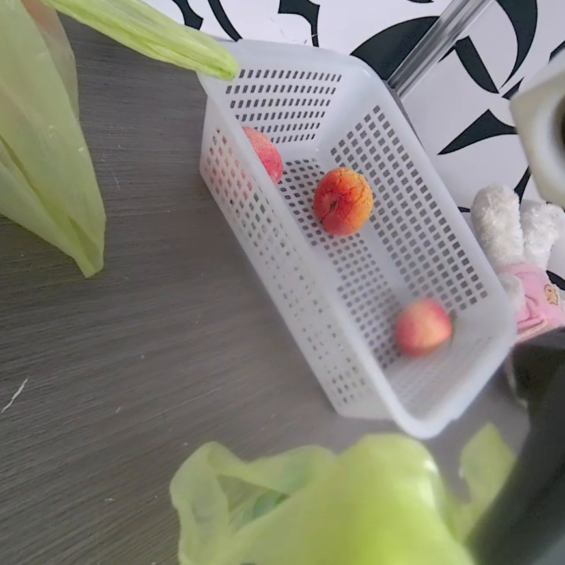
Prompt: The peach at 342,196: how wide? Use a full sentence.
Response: The true width of the peach at 342,196 is 6.5 centimetres.

